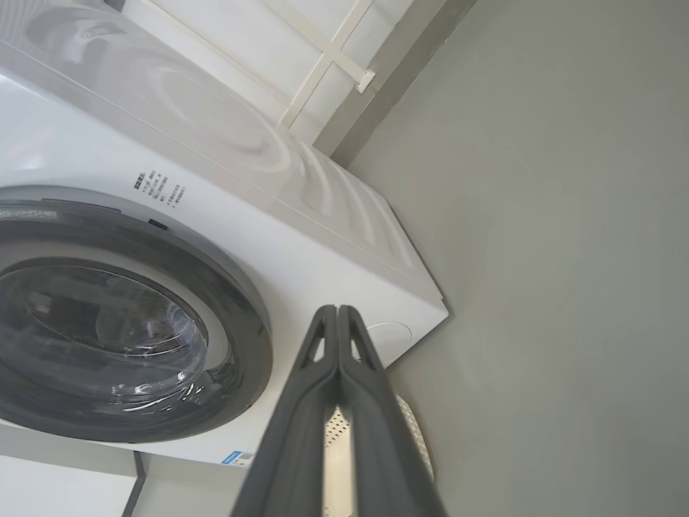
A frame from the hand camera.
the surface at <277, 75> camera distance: 38.7 inches.
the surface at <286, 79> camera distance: 39.1 inches.
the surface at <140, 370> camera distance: 21.1 inches.
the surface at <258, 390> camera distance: 19.8 inches.
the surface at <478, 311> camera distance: 20.6 inches.
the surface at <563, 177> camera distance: 19.8 inches.
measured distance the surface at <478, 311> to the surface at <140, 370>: 20.8 inches.
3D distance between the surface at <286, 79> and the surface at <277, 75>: 1.0 inches.
